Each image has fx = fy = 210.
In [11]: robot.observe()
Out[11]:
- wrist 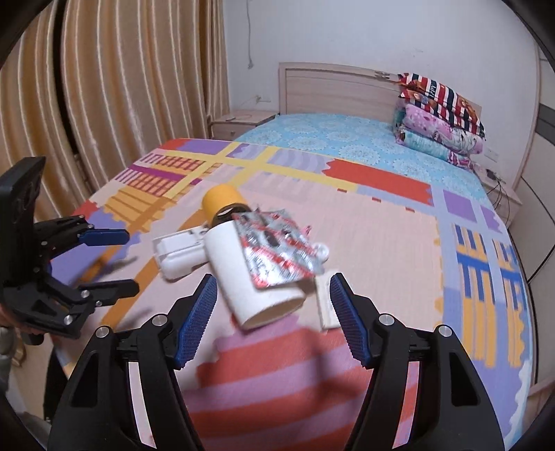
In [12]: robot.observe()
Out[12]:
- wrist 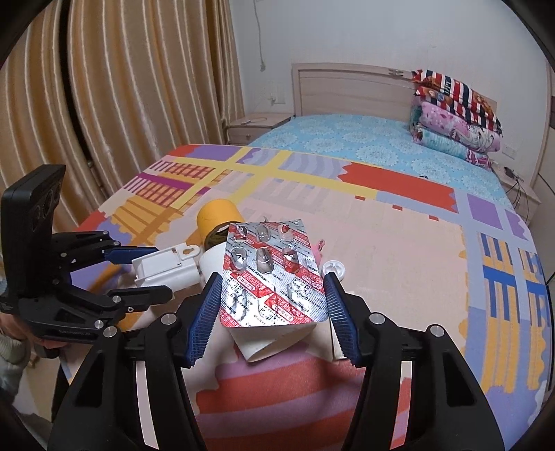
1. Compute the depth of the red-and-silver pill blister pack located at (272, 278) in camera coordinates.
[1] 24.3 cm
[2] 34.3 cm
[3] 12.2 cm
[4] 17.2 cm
[3] 12.2 cm
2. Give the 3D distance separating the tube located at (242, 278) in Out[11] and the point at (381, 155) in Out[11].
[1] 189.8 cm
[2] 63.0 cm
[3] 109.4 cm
[3] 109.4 cm
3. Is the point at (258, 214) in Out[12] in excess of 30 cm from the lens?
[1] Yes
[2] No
[2] No
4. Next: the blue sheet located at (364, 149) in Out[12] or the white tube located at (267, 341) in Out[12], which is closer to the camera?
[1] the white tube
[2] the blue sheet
[1] the white tube
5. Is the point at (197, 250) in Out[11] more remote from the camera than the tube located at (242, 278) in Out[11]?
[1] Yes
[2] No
[1] Yes
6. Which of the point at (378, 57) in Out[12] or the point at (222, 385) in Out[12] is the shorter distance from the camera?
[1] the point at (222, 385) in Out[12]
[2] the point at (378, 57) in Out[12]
[1] the point at (222, 385) in Out[12]
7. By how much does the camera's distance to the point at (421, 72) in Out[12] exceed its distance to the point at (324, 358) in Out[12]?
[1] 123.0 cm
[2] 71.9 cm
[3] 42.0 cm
[2] 71.9 cm
